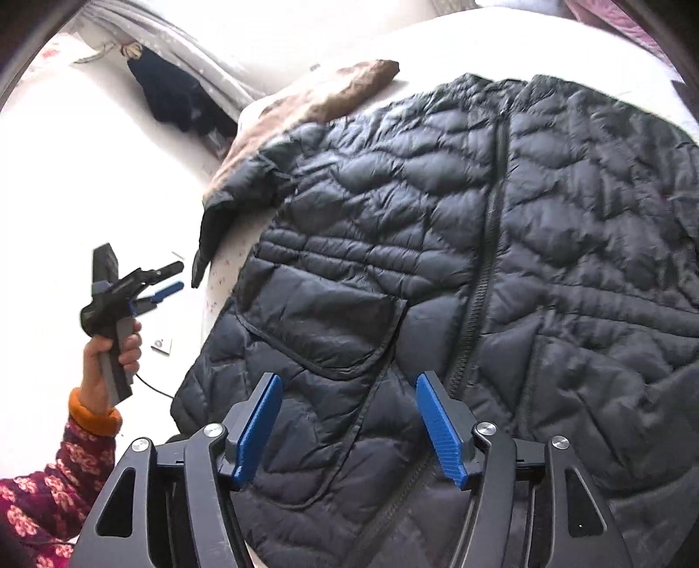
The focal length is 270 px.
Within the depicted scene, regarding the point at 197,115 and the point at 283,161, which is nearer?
the point at 283,161

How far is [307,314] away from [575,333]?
0.724 ft

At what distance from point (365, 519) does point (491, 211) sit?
268 mm

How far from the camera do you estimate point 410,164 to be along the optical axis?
26.2 cm

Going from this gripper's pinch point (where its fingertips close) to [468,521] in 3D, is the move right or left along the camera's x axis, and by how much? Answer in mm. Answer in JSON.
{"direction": "right", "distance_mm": 27}

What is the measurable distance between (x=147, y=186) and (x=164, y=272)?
110.5 centimetres

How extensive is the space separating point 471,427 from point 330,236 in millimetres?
241

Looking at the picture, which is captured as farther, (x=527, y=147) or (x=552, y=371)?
(x=527, y=147)

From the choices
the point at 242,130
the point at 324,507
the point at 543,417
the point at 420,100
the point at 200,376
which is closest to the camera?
the point at 543,417

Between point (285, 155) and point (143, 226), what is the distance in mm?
974

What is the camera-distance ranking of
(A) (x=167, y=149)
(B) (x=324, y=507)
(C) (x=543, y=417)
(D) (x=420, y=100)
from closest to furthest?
(C) (x=543, y=417) → (B) (x=324, y=507) → (D) (x=420, y=100) → (A) (x=167, y=149)

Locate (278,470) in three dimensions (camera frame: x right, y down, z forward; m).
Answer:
(-0.062, 0.139, 0.193)

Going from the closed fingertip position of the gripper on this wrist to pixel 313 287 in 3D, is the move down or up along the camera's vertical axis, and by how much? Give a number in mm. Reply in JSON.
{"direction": "up", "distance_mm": 54}

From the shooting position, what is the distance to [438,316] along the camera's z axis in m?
0.194

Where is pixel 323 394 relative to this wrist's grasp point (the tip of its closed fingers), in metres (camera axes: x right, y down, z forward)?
(-0.024, 0.035, 0.081)

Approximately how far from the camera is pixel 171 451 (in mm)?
64

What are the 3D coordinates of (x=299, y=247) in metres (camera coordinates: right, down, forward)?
(-0.058, -0.067, 0.296)

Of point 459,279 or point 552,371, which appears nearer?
point 552,371

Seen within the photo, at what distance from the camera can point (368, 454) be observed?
17.3 cm

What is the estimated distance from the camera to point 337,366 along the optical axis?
21.4cm

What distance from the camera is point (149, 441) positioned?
6.1 centimetres

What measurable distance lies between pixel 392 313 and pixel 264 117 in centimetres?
70.0

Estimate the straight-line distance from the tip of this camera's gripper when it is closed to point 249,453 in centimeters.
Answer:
6.6

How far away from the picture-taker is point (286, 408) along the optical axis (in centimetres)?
22.0

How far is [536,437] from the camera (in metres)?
0.118

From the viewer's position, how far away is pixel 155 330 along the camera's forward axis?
0.784 m

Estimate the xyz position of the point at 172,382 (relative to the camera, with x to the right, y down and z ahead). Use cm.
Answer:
(-63.1, 26.8, 77.1)
